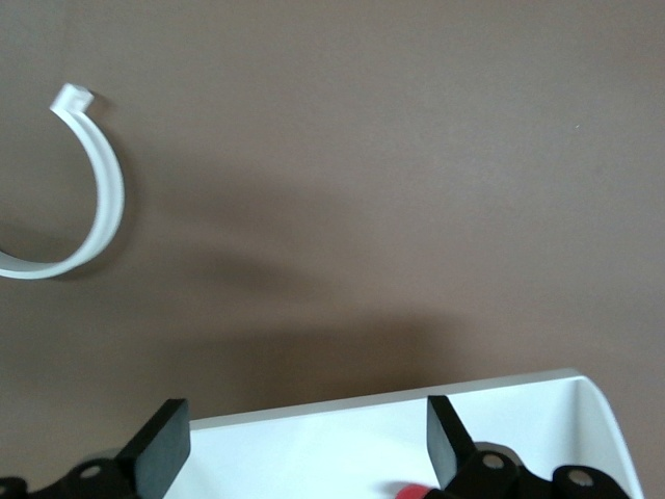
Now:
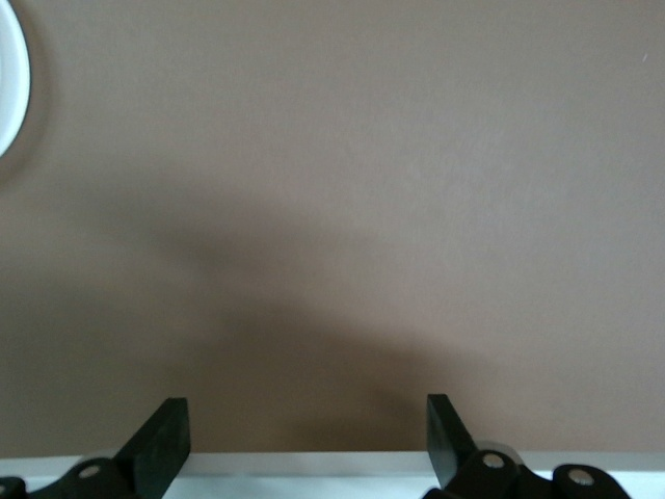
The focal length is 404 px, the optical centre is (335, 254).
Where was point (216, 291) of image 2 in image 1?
[280, 321]
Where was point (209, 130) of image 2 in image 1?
[263, 208]
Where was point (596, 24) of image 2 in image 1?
[542, 102]
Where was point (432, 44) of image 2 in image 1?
[422, 129]
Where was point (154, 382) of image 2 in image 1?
[241, 389]
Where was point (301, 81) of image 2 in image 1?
[328, 166]
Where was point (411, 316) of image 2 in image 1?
[424, 324]
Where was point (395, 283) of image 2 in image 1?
[410, 302]
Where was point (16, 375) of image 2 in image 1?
[141, 395]
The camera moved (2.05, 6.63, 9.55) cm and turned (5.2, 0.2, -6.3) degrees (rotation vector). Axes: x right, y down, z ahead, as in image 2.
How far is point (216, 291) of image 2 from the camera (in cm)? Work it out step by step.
In image 1: (280, 321)
Lens distortion: small
Without the rotation = (280, 321) rotated by (-5.2, -0.2, 6.3) degrees = (268, 353)
Parallax in y = 353 - 291 = 62 px
Pixels from centre = 353 - 254 = 99 px
Depth = (focal length * move down - pixels from centre * move ahead) / parallax = (404 * 6.63 - 99 * 9.55) / 62 = (2678.52 - 945.45) / 62 = 1733.07 / 62 = 28.0 cm
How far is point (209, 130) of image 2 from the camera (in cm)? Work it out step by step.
In image 1: (263, 208)
Lens distortion: small
Without the rotation = (263, 208) rotated by (-5.2, -0.2, 6.3) degrees = (266, 237)
Parallax in y = 237 - 130 = 107 px
Pixels from centre = 237 - 254 = -17 px
Depth = (focal length * move down - pixels from centre * move ahead) / parallax = (404 * 6.63 - (-17) * 9.55) / 107 = (2678.52 - (-162.35)) / 107 = 2840.87 / 107 = 26.6 cm
